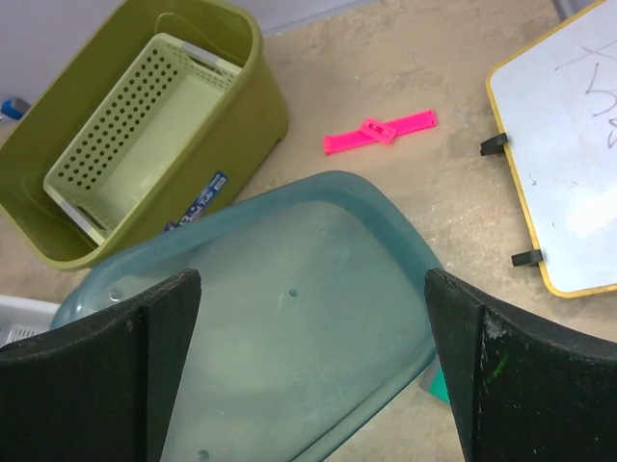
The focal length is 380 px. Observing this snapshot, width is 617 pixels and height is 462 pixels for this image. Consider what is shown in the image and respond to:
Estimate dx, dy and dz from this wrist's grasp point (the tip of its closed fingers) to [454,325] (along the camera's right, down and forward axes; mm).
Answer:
(45, 12, -31)

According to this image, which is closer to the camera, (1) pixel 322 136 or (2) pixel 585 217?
(2) pixel 585 217

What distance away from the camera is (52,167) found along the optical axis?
0.558m

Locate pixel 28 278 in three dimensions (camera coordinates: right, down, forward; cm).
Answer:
(-50.1, 7.4, 65.3)

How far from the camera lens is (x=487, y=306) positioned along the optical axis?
0.101 metres

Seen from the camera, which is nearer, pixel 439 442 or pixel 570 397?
pixel 570 397

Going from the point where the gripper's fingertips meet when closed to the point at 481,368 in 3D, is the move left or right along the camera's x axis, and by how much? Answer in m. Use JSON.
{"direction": "right", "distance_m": 0.045}

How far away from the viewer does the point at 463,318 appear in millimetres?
112

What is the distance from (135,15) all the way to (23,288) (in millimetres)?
491

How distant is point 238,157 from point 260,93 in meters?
0.087

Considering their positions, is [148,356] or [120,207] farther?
[120,207]

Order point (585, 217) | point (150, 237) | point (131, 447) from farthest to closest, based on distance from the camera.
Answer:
point (150, 237) → point (585, 217) → point (131, 447)

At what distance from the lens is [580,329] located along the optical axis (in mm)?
399

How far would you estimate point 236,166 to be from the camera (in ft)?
1.692

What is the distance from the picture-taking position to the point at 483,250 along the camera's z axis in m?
0.452

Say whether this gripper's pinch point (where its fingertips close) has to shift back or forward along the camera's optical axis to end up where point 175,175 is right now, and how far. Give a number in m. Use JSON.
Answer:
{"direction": "forward", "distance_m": 0.277}

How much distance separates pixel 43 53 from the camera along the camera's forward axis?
2.306ft

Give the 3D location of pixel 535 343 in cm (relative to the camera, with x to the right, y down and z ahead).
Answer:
(4.5, 2.2, 7.6)

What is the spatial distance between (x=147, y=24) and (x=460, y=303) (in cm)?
64.2

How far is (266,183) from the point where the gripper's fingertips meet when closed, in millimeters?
437

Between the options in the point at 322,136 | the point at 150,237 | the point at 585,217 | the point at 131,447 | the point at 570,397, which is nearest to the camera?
the point at 570,397

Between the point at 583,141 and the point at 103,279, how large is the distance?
1.542 feet

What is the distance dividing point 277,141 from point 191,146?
0.189m

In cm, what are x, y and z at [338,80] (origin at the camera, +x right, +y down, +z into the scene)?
(3.7, -24.4, 58.9)

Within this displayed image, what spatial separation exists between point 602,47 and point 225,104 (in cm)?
40.5

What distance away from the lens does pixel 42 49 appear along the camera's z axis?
27.31 inches

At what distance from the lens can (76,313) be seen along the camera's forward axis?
26.1 cm
